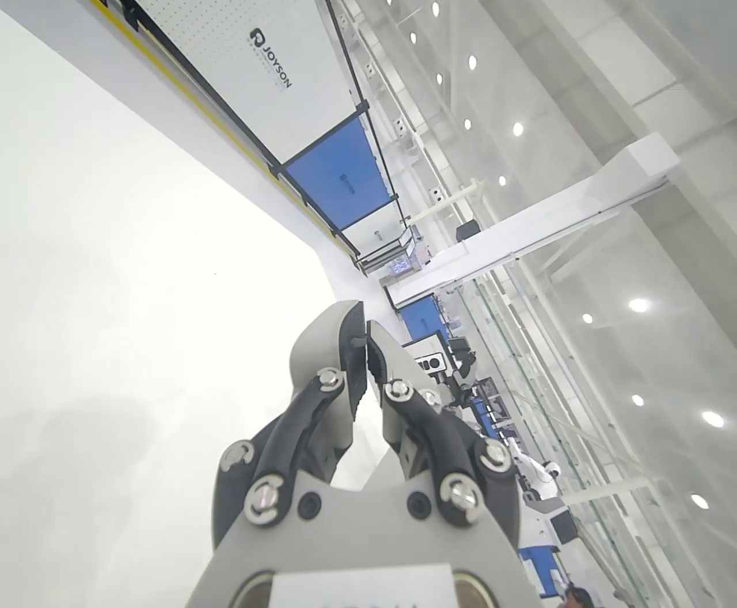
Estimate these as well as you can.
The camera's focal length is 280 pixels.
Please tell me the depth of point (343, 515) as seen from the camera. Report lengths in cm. 5.9 cm
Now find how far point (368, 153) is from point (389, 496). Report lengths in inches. 110.6 in
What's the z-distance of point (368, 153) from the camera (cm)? 239.6 cm
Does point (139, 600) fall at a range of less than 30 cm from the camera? yes
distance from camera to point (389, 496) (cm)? 6.3 cm
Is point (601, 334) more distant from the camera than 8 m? no
